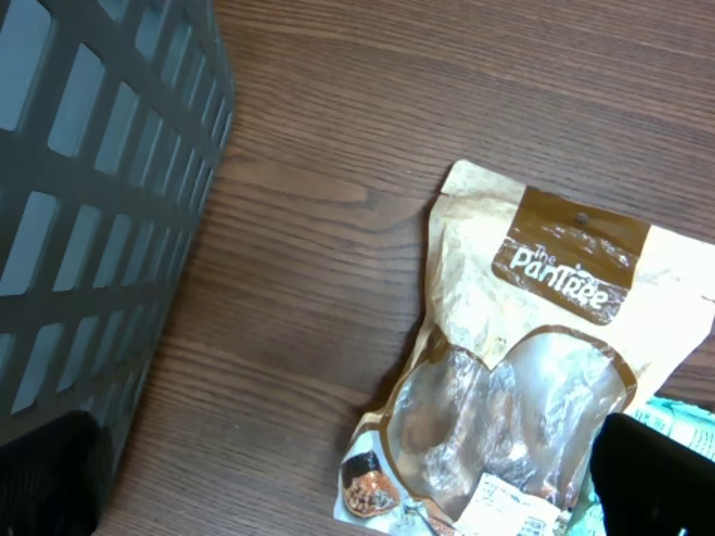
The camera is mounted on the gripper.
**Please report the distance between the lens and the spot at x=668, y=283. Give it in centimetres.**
26.4 cm.

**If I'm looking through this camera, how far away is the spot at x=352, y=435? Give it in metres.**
0.298 m.

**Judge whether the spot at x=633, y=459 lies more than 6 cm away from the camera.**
Yes.

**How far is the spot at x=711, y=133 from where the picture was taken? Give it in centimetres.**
30.5 cm.

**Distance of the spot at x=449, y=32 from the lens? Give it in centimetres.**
30.7 cm.

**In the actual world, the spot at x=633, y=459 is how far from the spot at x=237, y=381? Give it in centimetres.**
25.1 cm.

